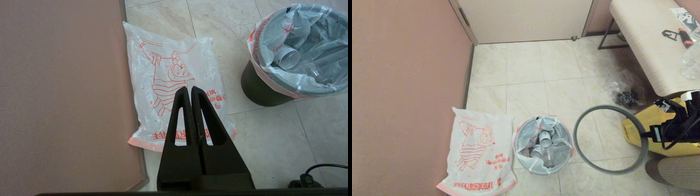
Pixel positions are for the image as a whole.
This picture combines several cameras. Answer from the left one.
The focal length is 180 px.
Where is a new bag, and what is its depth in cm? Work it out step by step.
Position in the image: (174, 73)
Edge pixels: (132, 87), (224, 83)
Apparent size = √((224 - 132)² + (87 - 83)²) = 92 px
Physical size ≈ 33.3 cm
Distance from the camera = focal length × physical size / apparent size = 180 × 33.3 / 92 = 65.2 cm
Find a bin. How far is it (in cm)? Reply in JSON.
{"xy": [258, 90], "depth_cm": 60.9}
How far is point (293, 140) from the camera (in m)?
0.661
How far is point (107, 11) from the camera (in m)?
0.610
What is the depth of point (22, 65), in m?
0.265
